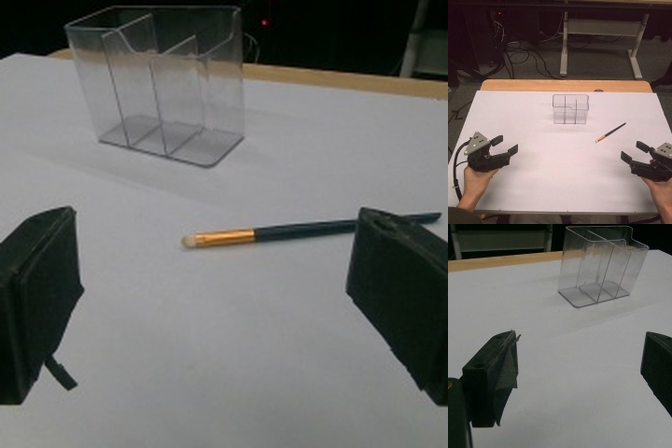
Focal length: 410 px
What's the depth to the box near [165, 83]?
Approximately 11.2in.
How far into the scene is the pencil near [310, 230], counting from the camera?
Approximately 9.7in.
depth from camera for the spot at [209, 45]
Approximately 12.4in.
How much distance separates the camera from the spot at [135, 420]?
Approximately 6.8in.
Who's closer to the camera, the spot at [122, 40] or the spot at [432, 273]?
The spot at [432, 273].
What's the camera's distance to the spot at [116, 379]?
Approximately 7.3in.
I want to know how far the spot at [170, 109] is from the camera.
Approximately 11.7in.
